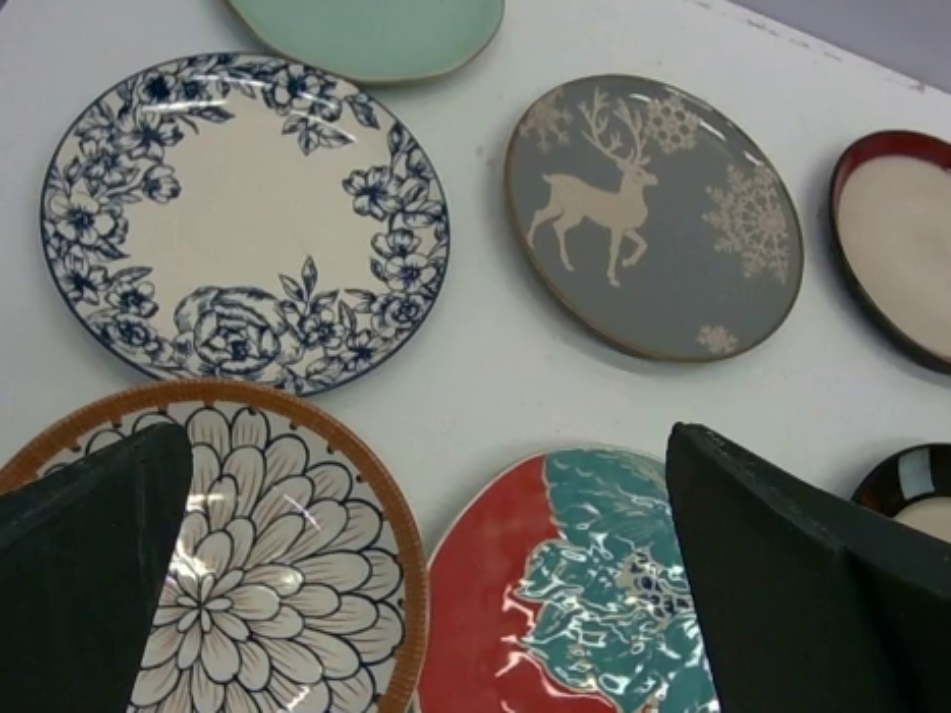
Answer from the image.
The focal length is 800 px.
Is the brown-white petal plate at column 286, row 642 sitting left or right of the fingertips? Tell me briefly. From what I can see, left.
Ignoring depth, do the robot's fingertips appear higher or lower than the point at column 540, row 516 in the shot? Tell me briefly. In the shot, the robot's fingertips appear higher than the point at column 540, row 516.
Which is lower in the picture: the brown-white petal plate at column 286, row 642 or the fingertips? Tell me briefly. The brown-white petal plate at column 286, row 642 is lower in the picture.
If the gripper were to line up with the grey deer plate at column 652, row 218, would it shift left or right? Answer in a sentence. For the grey deer plate at column 652, row 218, it's right.
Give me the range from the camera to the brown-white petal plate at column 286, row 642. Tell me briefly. Close to 0.37 metres.
